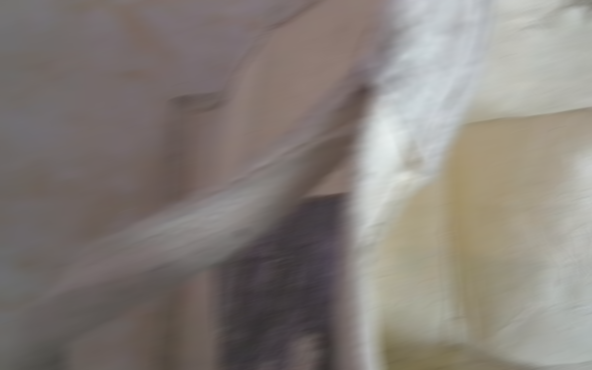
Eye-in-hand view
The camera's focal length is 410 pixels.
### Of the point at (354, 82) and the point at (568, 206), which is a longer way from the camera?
point at (568, 206)

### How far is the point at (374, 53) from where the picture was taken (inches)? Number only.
2.7

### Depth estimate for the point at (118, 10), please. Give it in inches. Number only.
14.6

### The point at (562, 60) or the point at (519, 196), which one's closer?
point at (562, 60)

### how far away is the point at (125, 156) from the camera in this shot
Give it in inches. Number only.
13.1

